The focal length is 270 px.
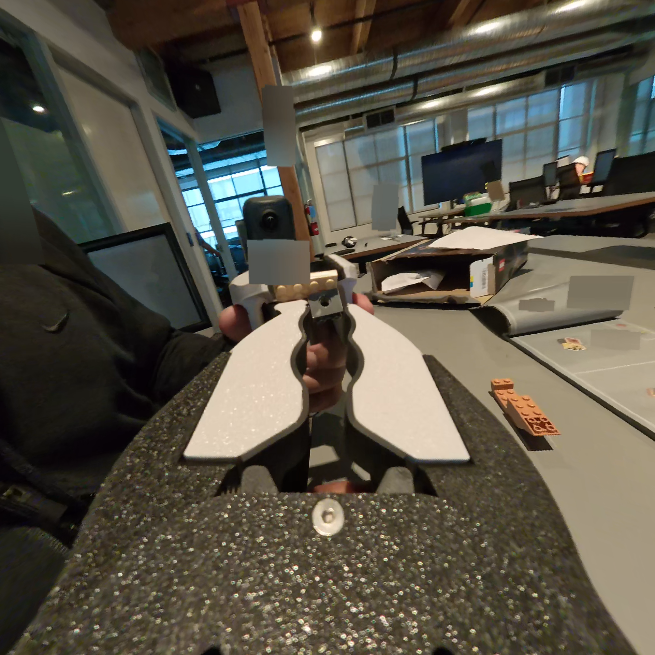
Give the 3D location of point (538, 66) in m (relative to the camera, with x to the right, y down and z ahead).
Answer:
(3.516, -4.358, 4.580)

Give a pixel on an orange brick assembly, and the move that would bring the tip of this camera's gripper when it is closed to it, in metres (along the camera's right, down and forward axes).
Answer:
[524, 407], offset (0.151, 0.071, 0.066)

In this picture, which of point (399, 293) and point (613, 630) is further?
point (399, 293)

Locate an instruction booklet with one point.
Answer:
(584, 354)

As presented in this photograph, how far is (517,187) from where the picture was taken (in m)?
3.706

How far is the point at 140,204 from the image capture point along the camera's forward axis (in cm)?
252.2

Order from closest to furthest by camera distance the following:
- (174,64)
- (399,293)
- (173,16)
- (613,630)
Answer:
1. (613,630)
2. (399,293)
3. (173,16)
4. (174,64)

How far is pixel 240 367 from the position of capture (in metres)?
0.088

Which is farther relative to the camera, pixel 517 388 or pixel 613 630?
pixel 517 388

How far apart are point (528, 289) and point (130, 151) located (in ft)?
11.050

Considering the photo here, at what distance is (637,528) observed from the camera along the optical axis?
0.467 ft

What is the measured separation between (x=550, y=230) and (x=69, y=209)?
157.92 inches

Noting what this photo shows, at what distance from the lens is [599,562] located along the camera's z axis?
0.437 feet

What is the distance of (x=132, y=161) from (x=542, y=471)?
3.462 meters

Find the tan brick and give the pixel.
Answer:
(306, 286)

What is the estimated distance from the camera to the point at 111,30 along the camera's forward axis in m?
2.448

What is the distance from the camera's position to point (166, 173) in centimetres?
287.0

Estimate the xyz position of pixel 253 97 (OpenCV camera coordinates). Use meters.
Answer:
(-1.023, -3.172, 3.788)

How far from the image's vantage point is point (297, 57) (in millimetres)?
4228

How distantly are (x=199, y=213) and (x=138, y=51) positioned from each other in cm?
199.6

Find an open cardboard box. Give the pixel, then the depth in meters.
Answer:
(443, 273), 0.608 meters
